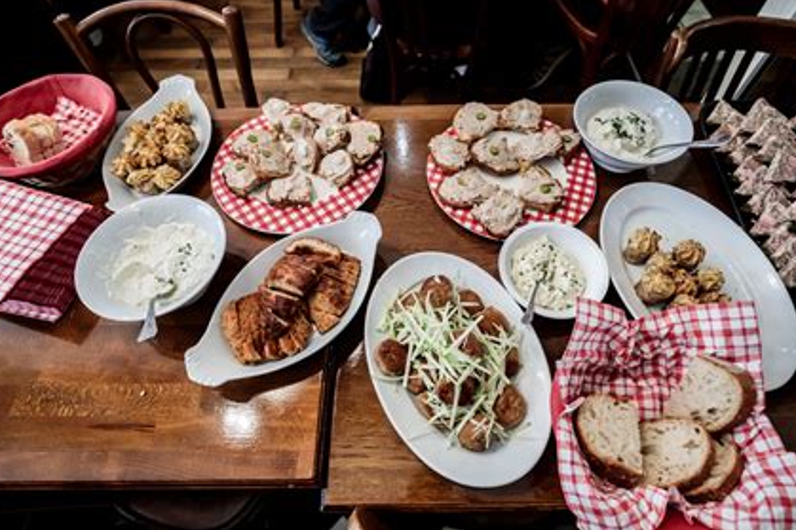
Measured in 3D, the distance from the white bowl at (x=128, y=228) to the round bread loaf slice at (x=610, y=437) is 62.6 cm.
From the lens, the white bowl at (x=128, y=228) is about 78.9 cm away.
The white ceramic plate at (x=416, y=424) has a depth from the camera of 68.4 cm.
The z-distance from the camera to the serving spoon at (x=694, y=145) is 87.9 cm.
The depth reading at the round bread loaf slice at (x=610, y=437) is 65.8 cm.
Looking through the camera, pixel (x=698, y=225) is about 85.3 cm away.
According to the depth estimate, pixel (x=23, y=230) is 76.0 cm from the camera.
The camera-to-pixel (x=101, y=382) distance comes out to 72.3 cm.
